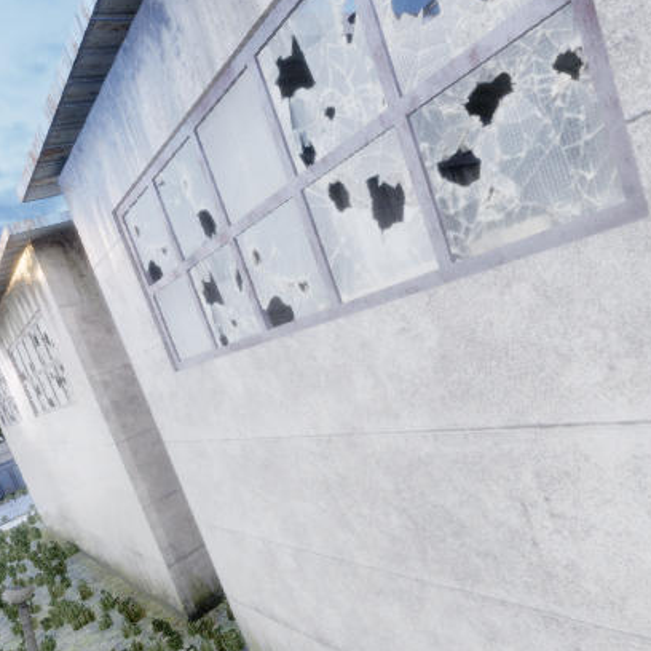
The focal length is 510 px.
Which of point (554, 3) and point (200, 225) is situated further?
point (200, 225)

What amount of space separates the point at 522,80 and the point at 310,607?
12.5m

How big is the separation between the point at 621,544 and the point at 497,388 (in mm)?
1097

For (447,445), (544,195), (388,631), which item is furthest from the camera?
(544,195)

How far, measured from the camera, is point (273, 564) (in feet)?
20.0

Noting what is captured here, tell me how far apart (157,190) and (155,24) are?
1546 mm

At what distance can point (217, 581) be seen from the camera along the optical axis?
33.8 ft

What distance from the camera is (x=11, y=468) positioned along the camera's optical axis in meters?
37.0

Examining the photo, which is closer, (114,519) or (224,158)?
(224,158)

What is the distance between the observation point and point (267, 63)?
6.92 meters

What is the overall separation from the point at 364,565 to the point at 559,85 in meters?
13.5

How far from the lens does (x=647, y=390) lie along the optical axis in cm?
241

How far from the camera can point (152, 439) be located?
10.1 meters

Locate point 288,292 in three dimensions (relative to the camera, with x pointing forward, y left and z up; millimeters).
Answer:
(9411, 667, 545)

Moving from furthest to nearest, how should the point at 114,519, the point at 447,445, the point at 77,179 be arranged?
the point at 114,519 → the point at 77,179 → the point at 447,445

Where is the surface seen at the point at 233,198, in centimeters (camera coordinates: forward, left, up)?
(900, 154, 210)

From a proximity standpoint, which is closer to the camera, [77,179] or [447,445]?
[447,445]

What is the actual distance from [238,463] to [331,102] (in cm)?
677

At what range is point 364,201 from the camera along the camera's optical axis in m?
11.1

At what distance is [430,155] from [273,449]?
9.43 meters

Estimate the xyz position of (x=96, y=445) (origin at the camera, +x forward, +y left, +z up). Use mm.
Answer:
(10838, 4866, -2615)

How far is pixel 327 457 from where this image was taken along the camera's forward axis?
15.0ft

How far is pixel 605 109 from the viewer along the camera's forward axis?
92.0 inches
